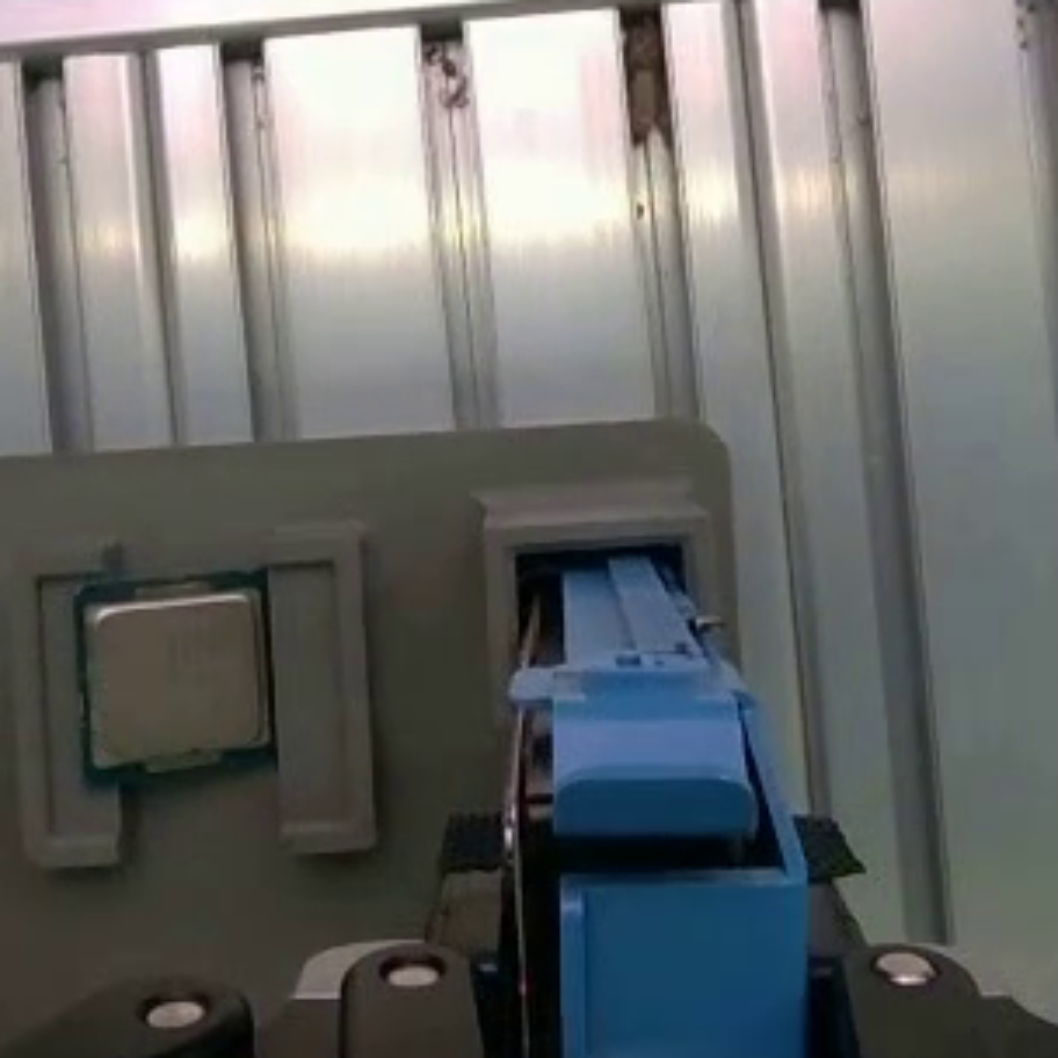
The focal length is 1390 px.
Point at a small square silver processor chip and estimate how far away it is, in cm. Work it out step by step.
Pixel: (179, 669)
Opposite edges: (89, 684), (262, 670)
Apparent span = √((262 - 89)² + (684 - 670)²) = 174 px
True span ≈ 3.1 cm
Distance from the camera = focal length × true span / apparent span = 1390 × 3.1 / 174 = 24.8 cm
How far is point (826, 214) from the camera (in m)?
0.278
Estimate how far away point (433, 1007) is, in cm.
10.5
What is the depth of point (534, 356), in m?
0.275
